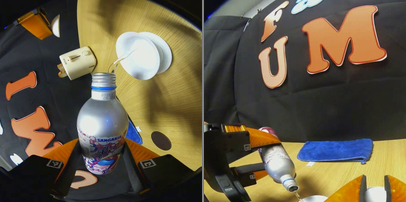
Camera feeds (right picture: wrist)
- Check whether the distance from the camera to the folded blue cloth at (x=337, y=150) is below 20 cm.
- No.
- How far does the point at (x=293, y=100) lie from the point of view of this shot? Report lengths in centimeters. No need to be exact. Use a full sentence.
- The distance between the lens and the point at (x=293, y=100) is 73 cm.
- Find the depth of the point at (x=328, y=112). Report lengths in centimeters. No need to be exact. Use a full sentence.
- The z-distance from the camera to the point at (x=328, y=112) is 62 cm.
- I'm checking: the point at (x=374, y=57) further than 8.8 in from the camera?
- Yes.
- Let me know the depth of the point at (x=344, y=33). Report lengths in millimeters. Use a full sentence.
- The distance from the camera to the point at (x=344, y=33) is 498 mm.
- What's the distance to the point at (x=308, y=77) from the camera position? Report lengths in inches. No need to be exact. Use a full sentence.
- Relative to the camera, the point at (x=308, y=77) sits at a depth of 25 in.
